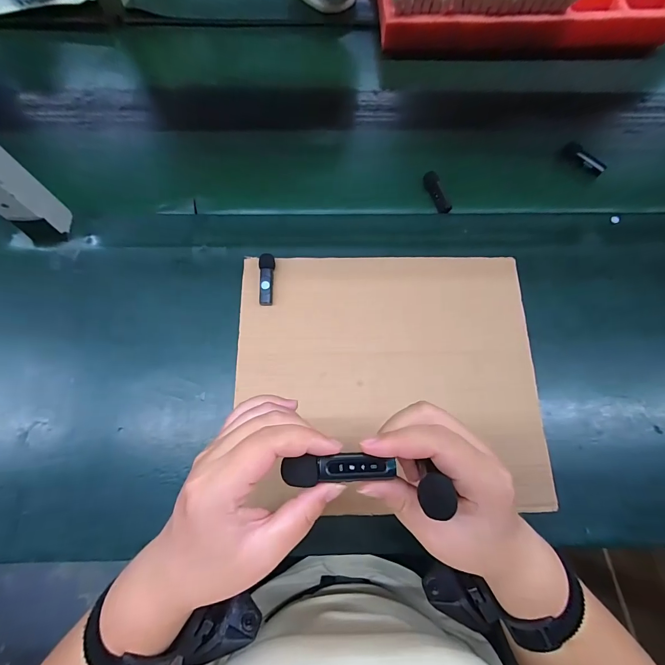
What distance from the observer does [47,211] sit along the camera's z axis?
1.330 feet

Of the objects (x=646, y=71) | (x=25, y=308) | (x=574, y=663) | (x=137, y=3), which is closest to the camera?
(x=574, y=663)

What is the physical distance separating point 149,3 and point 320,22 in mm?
297

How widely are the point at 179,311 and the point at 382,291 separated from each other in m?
0.25

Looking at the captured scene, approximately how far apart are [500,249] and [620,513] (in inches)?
12.88

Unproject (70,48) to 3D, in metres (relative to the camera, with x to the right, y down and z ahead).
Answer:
(-0.568, -0.614, 0.743)

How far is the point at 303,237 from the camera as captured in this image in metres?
0.47

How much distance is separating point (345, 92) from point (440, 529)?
0.80m

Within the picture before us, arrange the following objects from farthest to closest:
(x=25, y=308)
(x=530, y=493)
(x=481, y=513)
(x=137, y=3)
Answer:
(x=137, y=3)
(x=25, y=308)
(x=530, y=493)
(x=481, y=513)

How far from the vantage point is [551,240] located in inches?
17.73

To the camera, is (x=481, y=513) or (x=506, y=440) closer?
(x=481, y=513)

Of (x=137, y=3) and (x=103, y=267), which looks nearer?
(x=103, y=267)

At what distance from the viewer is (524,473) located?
1.246 ft

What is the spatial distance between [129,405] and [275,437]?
0.966 feet

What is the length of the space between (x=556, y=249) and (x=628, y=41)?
0.44 meters

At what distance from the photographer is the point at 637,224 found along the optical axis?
45.6 centimetres

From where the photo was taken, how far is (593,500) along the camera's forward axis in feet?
1.21

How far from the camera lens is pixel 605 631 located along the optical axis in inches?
10.15

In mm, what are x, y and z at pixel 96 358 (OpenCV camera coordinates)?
(-279, 30, 406)

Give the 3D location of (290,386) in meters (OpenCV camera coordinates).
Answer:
(-0.048, 0.062, 0.394)

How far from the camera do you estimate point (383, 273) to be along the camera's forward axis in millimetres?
449

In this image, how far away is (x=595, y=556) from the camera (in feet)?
1.85

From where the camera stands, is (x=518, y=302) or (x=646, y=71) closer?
(x=518, y=302)
